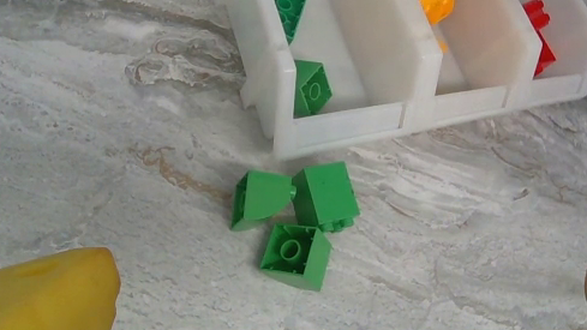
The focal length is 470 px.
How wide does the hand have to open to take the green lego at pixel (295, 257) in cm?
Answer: 4.0 centimetres
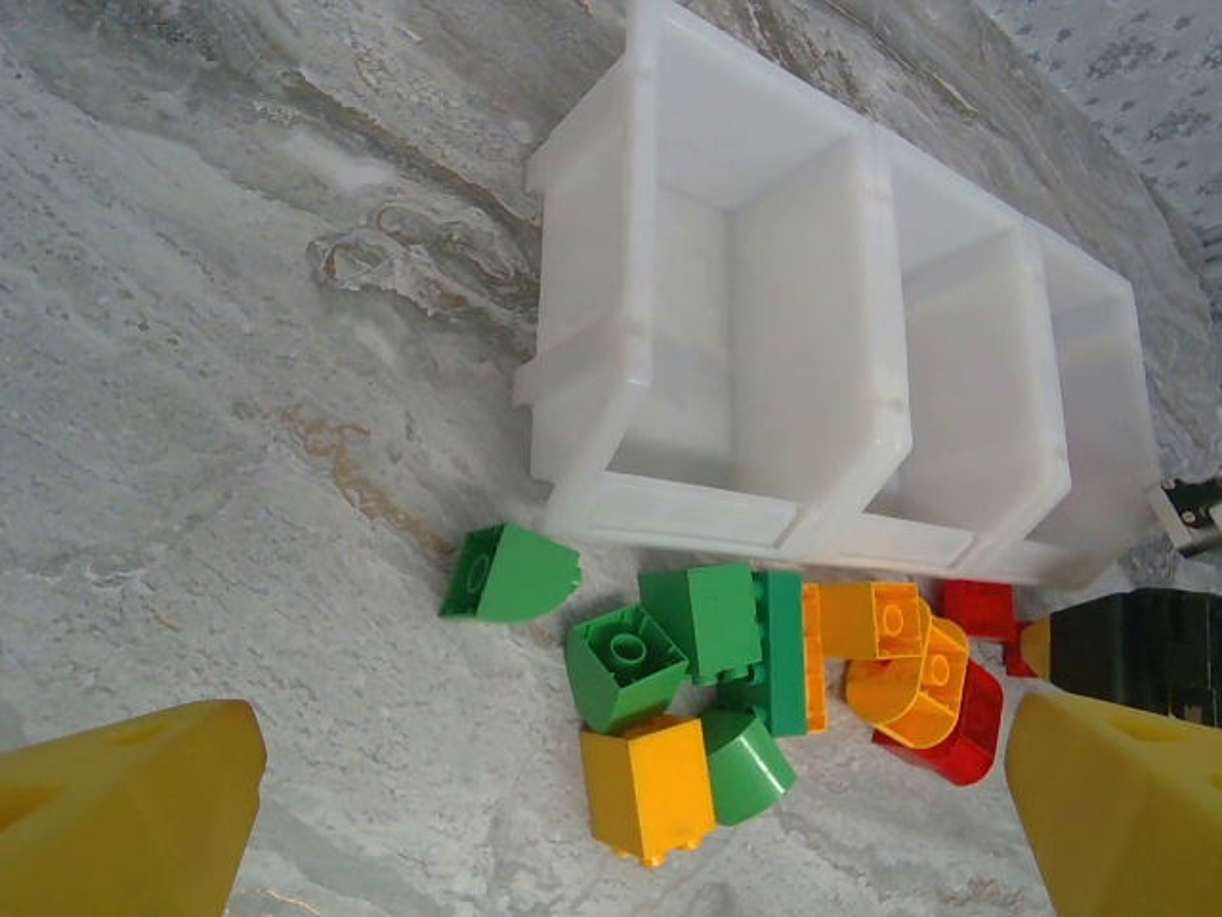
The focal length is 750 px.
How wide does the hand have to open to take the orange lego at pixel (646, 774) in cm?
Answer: 4.3 centimetres
